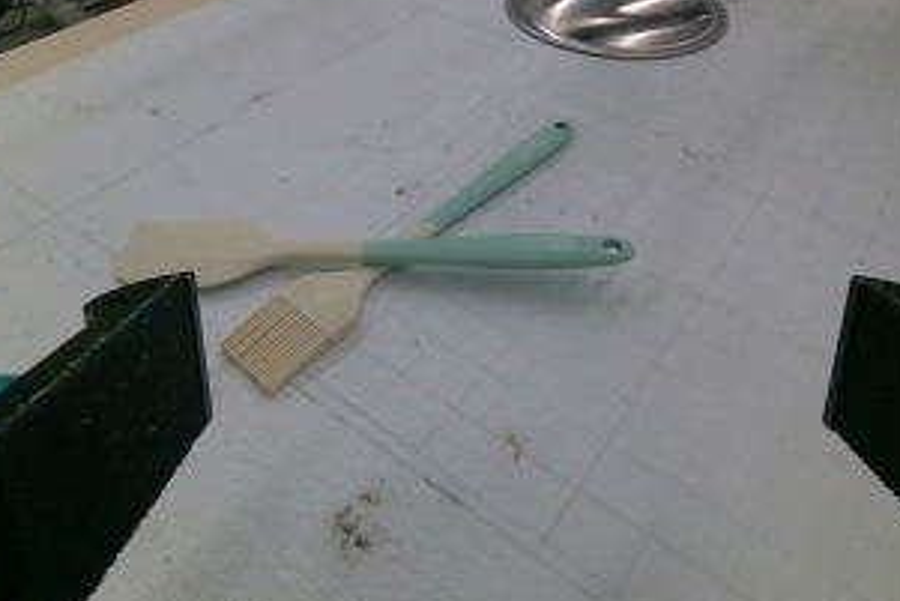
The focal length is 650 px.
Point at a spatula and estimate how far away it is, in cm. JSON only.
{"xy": [219, 249], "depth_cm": 27.6}
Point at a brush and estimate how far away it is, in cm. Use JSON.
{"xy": [303, 321], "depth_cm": 24.0}
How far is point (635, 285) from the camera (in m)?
0.262
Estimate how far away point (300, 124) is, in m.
0.345
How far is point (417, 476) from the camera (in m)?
0.204
